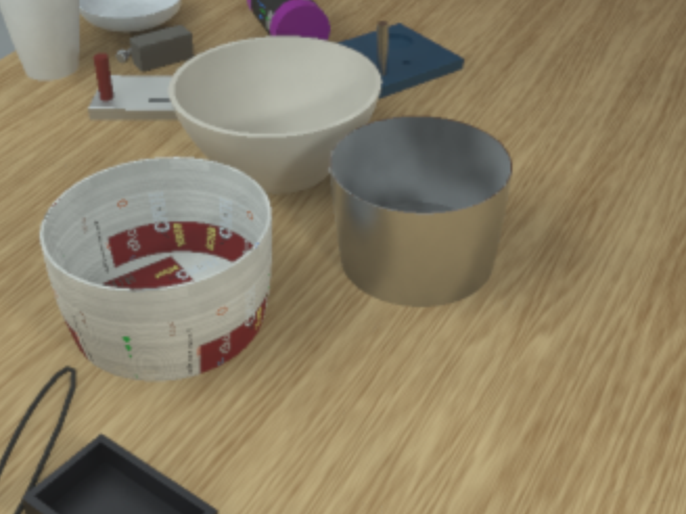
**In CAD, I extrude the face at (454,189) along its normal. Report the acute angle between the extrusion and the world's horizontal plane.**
6°.

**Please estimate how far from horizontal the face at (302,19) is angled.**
89°.

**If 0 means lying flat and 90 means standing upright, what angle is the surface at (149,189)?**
87°.

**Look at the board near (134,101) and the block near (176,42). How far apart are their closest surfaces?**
0.022 m.

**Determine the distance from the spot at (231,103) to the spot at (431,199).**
0.167 m.

